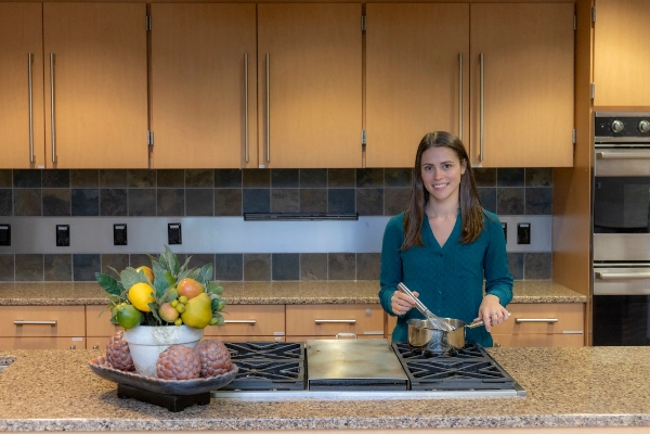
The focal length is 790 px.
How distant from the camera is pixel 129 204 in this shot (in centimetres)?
404

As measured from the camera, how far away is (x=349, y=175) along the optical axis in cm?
407

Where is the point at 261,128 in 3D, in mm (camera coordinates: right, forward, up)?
(-296, 3676, 413)

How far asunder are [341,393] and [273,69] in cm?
217

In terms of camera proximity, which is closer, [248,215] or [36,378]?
[36,378]

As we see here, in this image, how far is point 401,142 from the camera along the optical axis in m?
3.69

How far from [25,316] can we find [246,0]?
68.7 inches

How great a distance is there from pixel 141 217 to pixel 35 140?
66cm

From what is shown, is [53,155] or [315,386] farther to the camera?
[53,155]

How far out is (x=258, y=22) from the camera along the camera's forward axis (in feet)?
12.0

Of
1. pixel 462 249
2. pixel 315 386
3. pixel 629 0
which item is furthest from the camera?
pixel 629 0

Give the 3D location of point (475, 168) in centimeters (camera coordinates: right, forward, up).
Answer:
(76, 399, 24)

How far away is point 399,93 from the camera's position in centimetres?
368

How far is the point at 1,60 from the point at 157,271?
234cm

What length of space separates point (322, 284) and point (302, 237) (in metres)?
0.29

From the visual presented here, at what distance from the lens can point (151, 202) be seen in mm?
4043

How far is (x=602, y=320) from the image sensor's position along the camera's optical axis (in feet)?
11.6

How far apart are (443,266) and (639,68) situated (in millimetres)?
1672

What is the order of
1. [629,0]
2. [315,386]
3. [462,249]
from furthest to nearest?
[629,0] > [462,249] > [315,386]

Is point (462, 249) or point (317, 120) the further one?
point (317, 120)

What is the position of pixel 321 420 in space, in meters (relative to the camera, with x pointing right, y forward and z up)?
(-0.01, 1.66, -0.43)

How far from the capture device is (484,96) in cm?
370

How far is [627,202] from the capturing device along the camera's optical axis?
3.48 m
